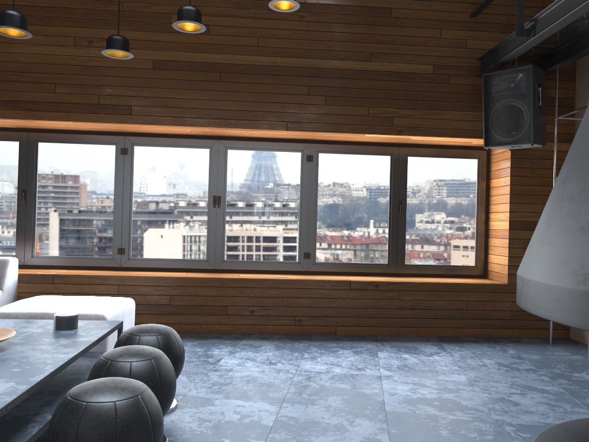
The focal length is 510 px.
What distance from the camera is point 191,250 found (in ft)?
17.4

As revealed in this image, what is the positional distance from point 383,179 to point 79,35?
3.30 metres

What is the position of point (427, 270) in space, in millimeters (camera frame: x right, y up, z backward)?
(1419, -538, -5461)

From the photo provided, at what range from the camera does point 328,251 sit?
541 centimetres

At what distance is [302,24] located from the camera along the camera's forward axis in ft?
16.2

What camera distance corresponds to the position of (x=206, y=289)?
4846 mm

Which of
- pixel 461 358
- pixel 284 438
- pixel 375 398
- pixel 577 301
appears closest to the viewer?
pixel 577 301

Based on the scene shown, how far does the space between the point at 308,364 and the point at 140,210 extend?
2509 millimetres

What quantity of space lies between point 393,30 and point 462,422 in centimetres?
369

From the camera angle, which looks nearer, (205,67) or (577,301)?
(577,301)

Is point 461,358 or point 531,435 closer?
point 531,435

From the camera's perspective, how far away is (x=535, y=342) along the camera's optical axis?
4872 millimetres

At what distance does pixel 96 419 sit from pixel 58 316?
131 cm

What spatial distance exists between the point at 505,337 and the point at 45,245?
15.5 feet

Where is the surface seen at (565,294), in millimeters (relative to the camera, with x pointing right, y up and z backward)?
(601, -166, -1133)

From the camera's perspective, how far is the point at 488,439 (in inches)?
101

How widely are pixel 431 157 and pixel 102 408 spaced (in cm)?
452

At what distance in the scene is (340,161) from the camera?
542 cm

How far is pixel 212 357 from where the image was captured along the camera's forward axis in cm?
398

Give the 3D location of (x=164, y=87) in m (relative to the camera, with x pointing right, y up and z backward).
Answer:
(-1.23, 1.26, -4.84)

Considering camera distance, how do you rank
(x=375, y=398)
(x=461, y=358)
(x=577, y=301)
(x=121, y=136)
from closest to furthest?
(x=577, y=301), (x=375, y=398), (x=461, y=358), (x=121, y=136)

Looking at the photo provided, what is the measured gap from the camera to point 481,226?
18.1 feet

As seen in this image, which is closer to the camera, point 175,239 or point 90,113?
point 90,113
